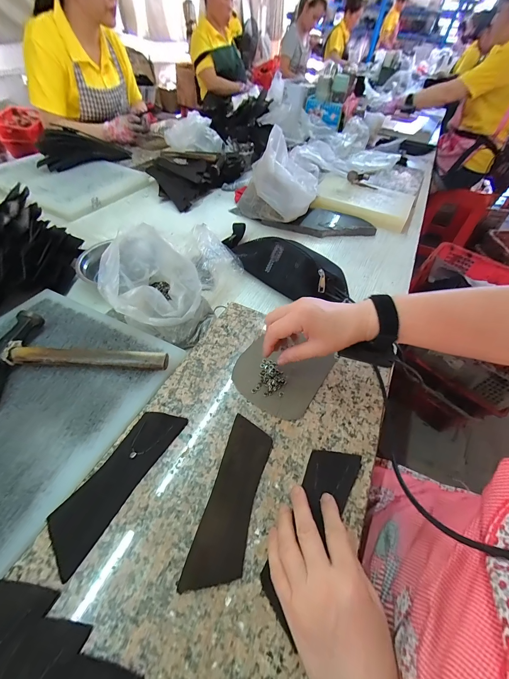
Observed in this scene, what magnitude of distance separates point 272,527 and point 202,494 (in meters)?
0.081

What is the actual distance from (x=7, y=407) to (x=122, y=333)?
0.545 feet

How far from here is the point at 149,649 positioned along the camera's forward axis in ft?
0.725

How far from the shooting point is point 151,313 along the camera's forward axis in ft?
1.377

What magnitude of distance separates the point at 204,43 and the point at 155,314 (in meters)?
2.168

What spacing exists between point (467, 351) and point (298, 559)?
27.7 cm

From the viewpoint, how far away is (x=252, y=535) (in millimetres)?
274

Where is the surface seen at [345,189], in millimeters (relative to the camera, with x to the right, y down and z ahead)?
(294, -486, 863)

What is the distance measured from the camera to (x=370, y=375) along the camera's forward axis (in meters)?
0.409

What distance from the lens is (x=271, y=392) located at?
37.5 centimetres

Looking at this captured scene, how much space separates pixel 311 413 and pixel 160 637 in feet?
0.846

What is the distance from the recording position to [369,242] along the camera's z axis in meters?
0.728

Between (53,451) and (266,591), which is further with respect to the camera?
(53,451)

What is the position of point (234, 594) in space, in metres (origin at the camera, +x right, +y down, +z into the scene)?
(-0.019, 0.234, 0.245)

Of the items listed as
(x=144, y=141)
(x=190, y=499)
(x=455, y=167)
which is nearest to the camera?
(x=190, y=499)

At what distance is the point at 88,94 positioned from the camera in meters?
1.027

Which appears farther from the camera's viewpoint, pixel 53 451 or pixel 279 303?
pixel 279 303

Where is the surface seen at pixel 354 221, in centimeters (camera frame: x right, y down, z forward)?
(27.7, -32.9, 74.1)

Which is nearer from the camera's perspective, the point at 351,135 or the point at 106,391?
the point at 106,391

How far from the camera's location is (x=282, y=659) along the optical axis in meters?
0.221

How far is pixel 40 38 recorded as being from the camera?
2.878 feet

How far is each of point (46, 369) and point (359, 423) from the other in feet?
1.441

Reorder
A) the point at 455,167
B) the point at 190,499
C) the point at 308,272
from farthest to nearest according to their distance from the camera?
the point at 455,167
the point at 308,272
the point at 190,499
